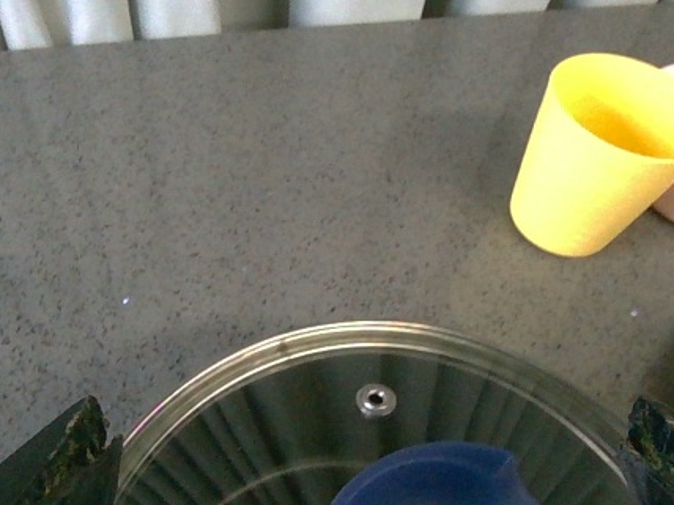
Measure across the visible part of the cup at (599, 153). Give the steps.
Physical size ≈ 7.2 cm
Edges: (545, 96), (649, 206)
Size in pixels = √((649 - 545)² + (206 - 96)²) = 151 px
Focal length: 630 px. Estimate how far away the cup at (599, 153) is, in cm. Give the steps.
Depth = focal length × physical size / size in pixels = 630 × 7.2 / 151 = 30.0 cm
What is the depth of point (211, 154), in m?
0.36
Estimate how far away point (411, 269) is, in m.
0.32
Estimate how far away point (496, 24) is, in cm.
48.3
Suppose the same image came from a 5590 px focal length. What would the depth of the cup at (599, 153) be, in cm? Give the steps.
Depth = focal length × physical size / size in pixels = 5590 × 7.2 / 151 = 266.5 cm
